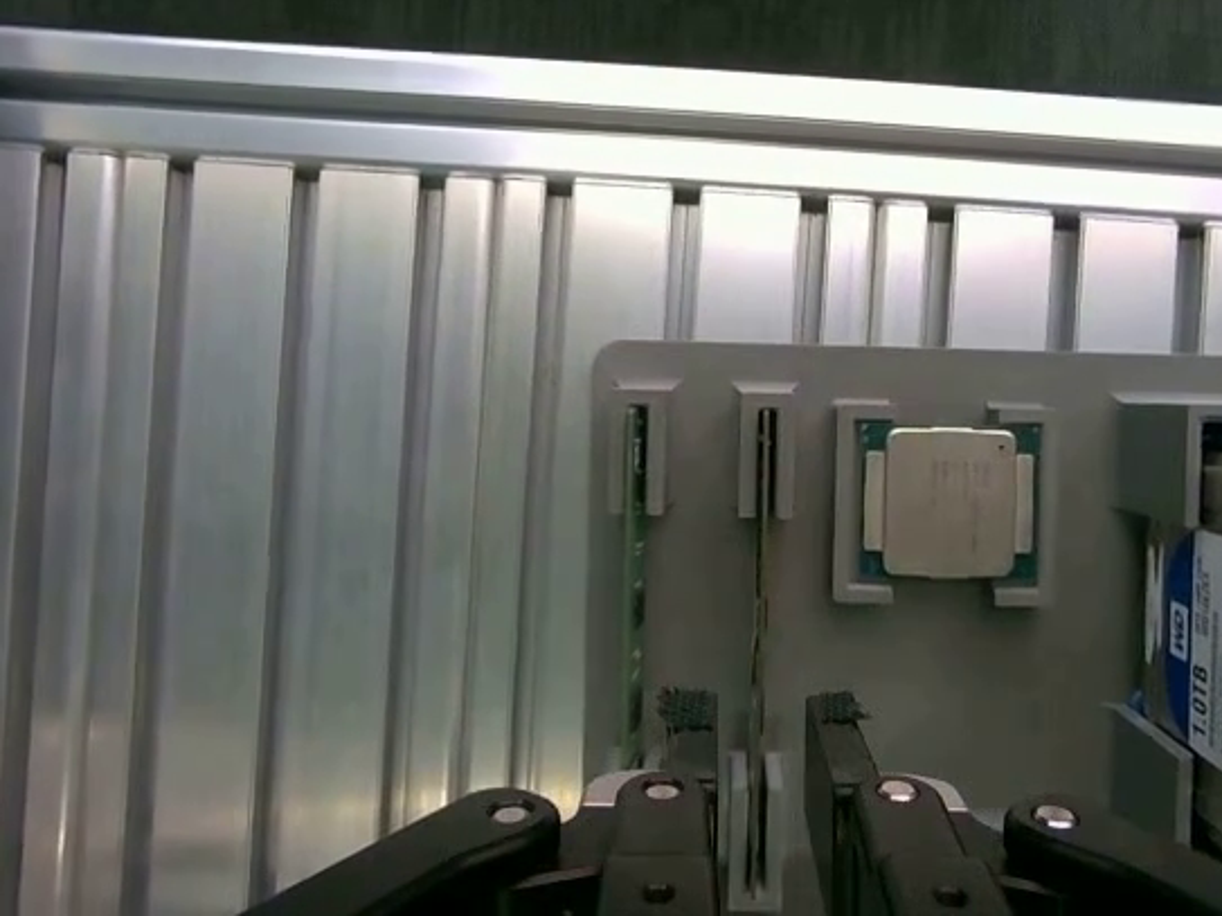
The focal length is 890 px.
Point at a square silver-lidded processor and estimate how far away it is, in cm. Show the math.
Pixel: (948, 476)
Edges: (948, 577), (952, 429)
Apparent span = √((952 − 948)² + (577 − 429)²) = 148 px
Actual span ≈ 4.3 cm
Depth = focal length × actual span ÷ apparent span = 890 × 4.3 ÷ 148 = 25.9 cm
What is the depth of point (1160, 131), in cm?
27.9
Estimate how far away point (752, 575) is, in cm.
26.7
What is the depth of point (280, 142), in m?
0.28
